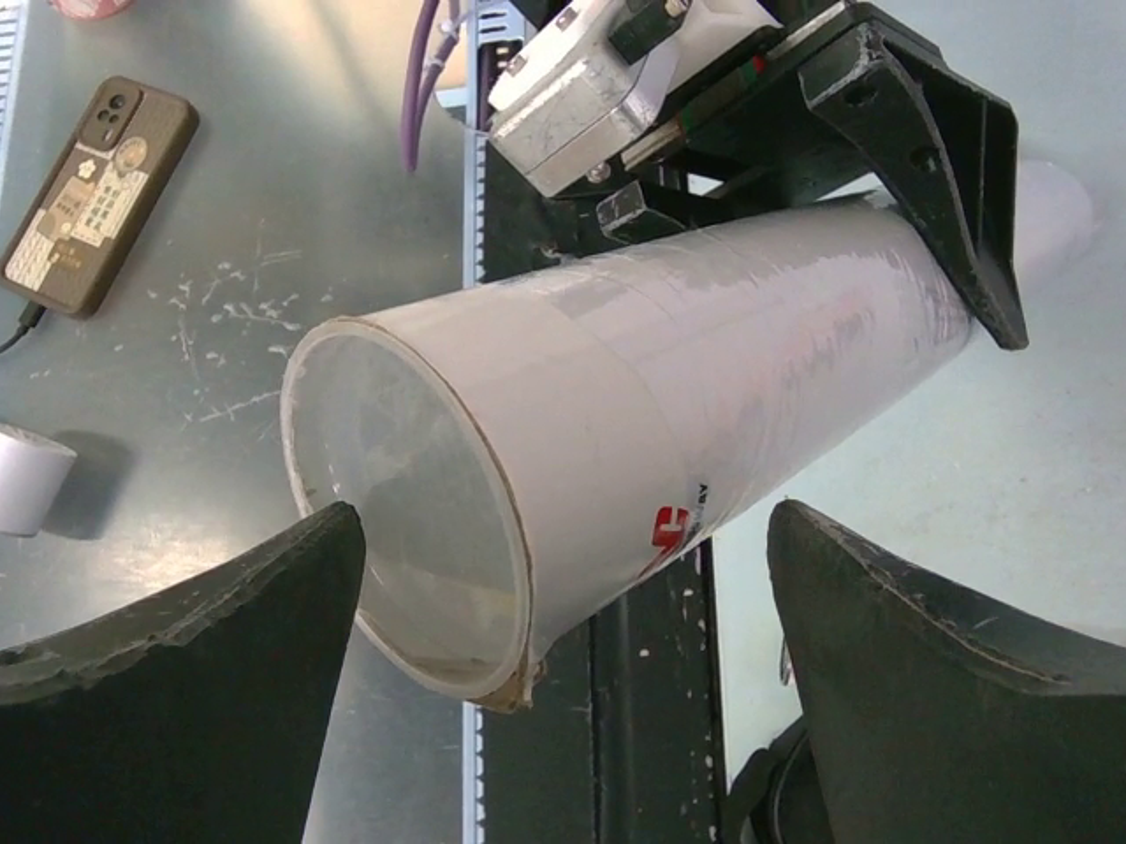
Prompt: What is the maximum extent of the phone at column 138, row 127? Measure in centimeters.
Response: 16.2 centimeters

